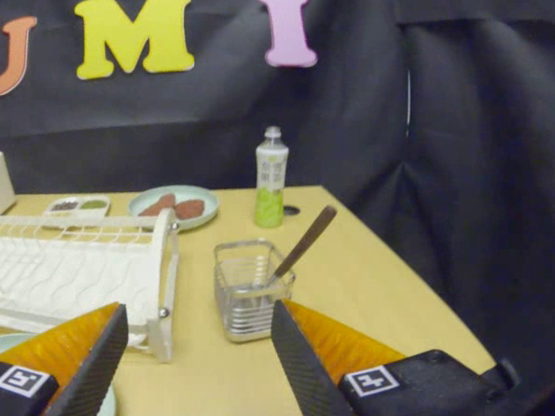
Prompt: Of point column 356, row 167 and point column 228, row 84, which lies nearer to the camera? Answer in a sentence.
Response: Of point column 356, row 167 and point column 228, row 84, the shallower in depth is point column 228, row 84.

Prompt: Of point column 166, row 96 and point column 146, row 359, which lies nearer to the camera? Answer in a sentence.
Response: Of point column 166, row 96 and point column 146, row 359, the shallower in depth is point column 146, row 359.

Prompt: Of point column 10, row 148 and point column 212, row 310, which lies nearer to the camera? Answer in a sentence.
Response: Of point column 10, row 148 and point column 212, row 310, the shallower in depth is point column 212, row 310.

